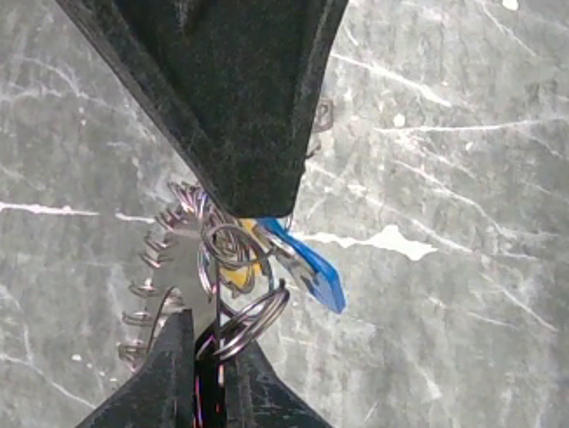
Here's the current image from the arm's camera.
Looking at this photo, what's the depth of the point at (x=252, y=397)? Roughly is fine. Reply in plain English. Maybe 99 millimetres.
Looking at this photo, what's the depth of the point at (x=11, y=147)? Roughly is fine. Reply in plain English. Maybe 506 millimetres.
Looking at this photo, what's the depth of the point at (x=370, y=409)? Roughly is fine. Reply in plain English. Maybe 404 millimetres.
